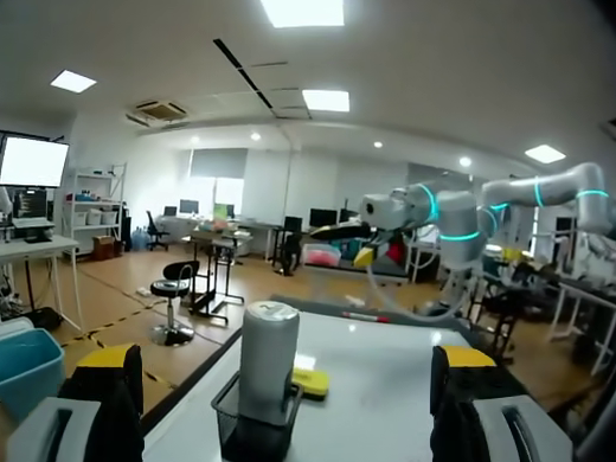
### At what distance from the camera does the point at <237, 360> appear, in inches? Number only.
16.3

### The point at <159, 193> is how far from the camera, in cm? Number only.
488.2

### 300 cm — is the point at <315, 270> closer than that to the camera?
yes

